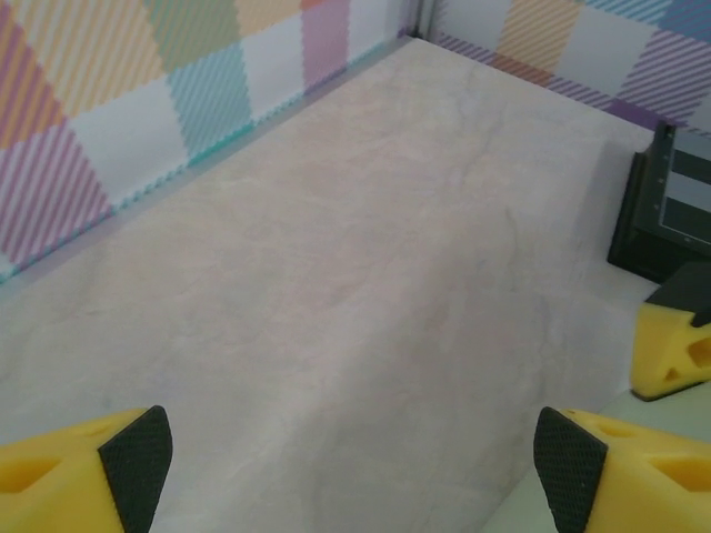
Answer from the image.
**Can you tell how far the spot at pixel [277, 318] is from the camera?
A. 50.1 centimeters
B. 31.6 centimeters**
B.

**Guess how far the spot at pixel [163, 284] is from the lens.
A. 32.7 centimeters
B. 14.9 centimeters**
A.

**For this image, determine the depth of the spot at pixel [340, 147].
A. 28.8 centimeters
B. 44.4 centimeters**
B.

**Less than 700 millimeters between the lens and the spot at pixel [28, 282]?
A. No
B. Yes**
B.

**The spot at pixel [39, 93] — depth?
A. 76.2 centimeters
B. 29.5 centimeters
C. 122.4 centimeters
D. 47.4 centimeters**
B.

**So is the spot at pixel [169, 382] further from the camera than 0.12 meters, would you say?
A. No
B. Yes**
B.

